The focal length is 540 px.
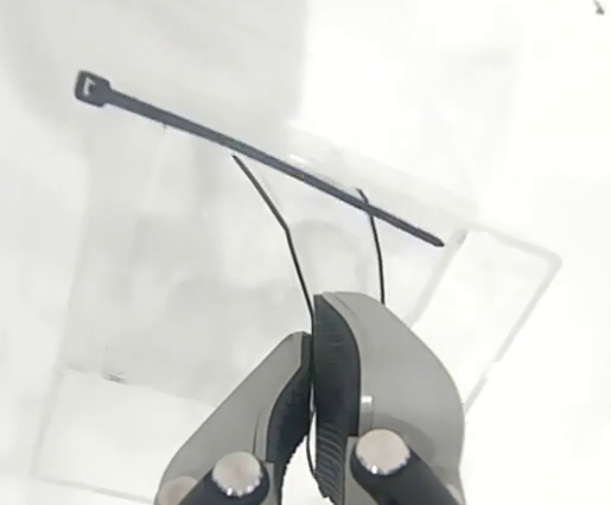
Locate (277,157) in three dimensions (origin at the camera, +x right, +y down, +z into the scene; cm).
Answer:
(-0.7, -2.2, 13.6)

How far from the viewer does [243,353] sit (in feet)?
0.528

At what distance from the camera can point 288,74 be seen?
5.41 inches

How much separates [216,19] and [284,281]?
0.068 m

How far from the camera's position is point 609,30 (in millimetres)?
136

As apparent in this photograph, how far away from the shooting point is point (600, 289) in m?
0.158

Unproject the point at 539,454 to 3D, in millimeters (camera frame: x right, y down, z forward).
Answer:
(82, 72, 176)

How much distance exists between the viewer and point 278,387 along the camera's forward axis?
0.103m

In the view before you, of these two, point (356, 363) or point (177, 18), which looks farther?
point (177, 18)

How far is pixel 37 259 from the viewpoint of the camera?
150 millimetres

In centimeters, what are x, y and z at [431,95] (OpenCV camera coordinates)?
(3.2, -3.8, 14.0)

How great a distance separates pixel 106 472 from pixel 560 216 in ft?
0.547

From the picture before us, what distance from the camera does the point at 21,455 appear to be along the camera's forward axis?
0.171 m

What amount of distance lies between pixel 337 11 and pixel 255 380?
8.8cm

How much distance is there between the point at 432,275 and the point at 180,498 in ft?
0.326

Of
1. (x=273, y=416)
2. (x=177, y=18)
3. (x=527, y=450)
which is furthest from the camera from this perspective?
(x=527, y=450)

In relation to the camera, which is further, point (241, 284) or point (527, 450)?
point (527, 450)

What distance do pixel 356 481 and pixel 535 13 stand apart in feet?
0.385

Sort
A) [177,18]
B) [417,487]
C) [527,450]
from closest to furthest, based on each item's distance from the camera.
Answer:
[417,487]
[177,18]
[527,450]

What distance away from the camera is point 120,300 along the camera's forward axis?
15.5 cm

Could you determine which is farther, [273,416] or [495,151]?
[495,151]

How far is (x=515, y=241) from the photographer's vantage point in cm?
15.2

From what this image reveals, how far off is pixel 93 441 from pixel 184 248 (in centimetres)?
7.7
